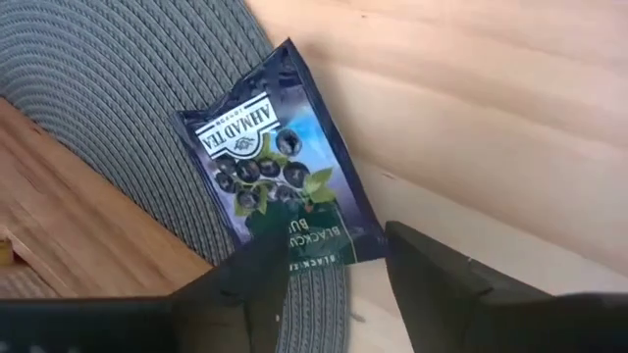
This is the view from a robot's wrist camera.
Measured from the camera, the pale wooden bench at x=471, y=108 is 88 mm away.
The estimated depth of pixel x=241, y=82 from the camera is 101 mm.
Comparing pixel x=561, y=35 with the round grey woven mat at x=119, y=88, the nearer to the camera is pixel x=561, y=35.
